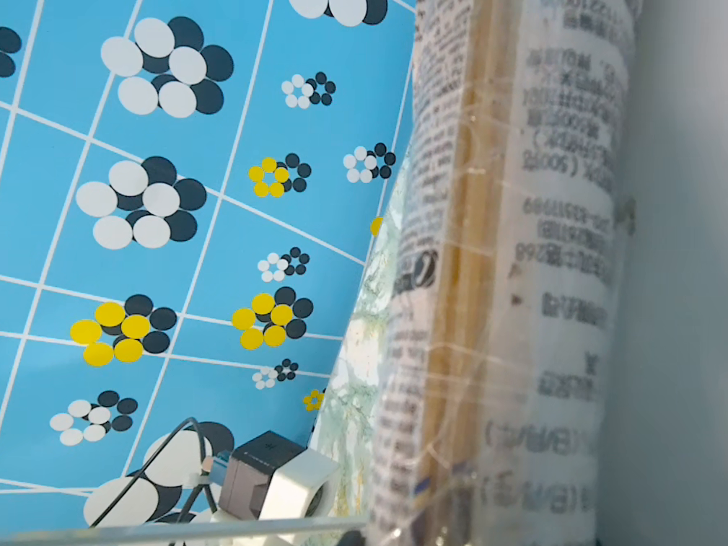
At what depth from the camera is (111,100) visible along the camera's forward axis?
1.835ft

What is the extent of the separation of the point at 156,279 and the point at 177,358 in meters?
0.099

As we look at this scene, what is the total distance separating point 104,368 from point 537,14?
2.151 feet

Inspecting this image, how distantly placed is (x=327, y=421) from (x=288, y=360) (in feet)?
0.401

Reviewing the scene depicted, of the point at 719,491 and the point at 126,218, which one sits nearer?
the point at 719,491

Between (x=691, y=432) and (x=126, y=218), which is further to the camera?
(x=126, y=218)

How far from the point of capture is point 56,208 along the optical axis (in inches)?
22.54

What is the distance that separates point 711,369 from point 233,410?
2.236ft

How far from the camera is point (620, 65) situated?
79 millimetres

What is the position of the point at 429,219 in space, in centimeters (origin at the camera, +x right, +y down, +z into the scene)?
(1.2, -0.9, 8.3)

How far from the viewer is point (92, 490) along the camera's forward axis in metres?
0.668

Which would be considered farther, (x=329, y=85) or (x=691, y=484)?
(x=329, y=85)

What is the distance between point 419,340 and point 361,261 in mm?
621

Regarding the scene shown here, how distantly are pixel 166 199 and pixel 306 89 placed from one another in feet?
0.654

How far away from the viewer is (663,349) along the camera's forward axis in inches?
3.35

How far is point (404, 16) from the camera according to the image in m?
0.624

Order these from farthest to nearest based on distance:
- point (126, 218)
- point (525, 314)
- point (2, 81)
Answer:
point (126, 218) > point (2, 81) > point (525, 314)

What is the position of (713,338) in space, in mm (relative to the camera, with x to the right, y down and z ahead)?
(63, 11, 77)

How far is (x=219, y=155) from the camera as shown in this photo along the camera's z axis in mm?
604

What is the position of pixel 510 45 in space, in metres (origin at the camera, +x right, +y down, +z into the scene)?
(0.025, -0.037, 0.080)

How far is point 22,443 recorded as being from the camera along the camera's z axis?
0.629 meters

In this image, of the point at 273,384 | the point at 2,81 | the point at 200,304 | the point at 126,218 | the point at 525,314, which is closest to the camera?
the point at 525,314

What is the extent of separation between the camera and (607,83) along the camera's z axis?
0.078 meters
